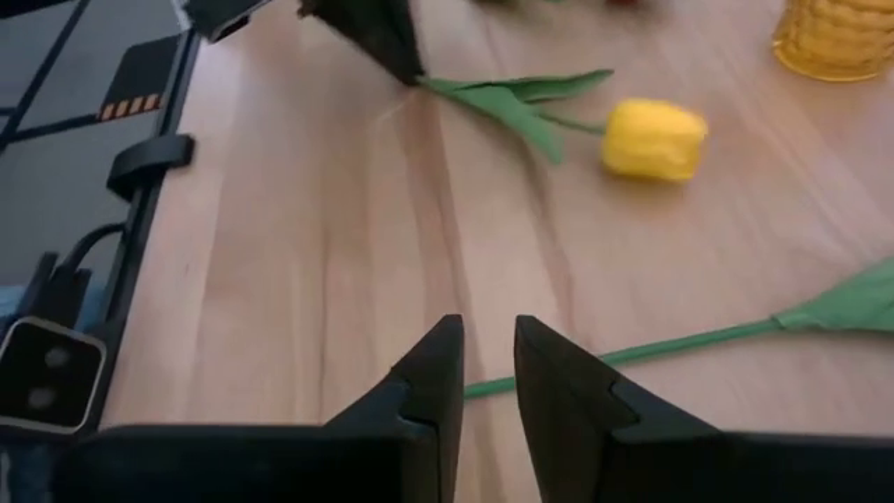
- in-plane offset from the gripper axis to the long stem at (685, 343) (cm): right: 8.5; down: 4.3
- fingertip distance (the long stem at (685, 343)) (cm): 11.5
